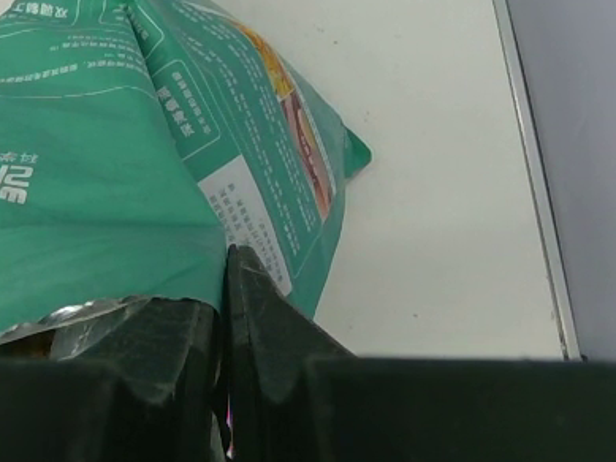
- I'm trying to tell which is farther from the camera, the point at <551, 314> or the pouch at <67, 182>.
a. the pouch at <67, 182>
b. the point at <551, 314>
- b
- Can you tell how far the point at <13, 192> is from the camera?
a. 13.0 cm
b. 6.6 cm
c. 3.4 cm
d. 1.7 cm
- a
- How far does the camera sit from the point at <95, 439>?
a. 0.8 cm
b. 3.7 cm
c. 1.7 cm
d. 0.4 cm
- b
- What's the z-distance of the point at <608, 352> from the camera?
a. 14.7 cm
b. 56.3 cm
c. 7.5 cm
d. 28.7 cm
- b
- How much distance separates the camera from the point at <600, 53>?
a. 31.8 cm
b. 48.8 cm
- b
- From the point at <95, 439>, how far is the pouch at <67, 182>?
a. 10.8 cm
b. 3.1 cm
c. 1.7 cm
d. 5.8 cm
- a
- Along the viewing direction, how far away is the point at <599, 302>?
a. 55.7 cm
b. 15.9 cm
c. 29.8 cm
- a
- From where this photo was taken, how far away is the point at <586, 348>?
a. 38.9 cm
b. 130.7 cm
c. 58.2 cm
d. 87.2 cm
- c
